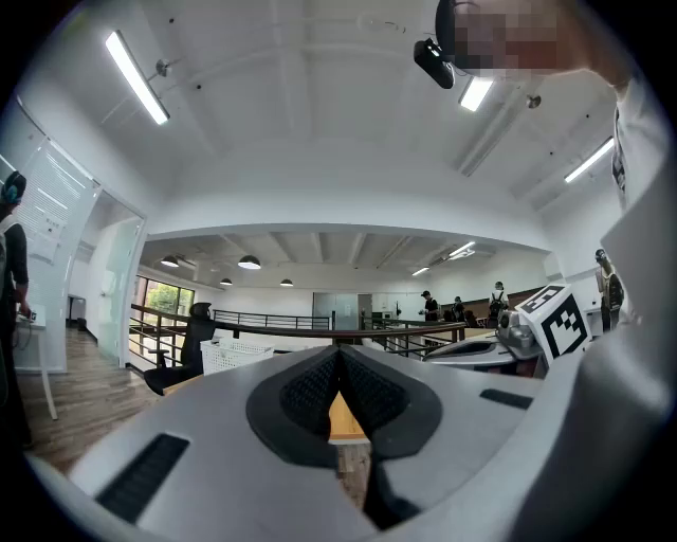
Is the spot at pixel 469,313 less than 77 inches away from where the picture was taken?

no

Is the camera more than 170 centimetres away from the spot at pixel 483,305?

yes

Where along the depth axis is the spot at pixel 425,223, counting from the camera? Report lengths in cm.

That's 180.7 centimetres.

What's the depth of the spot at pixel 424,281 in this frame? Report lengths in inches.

Roughly 283.7 inches.

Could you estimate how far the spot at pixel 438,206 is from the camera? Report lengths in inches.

It's about 75.2 inches away.

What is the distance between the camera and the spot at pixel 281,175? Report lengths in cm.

The spot at pixel 281,175 sits about 195.1 centimetres away.

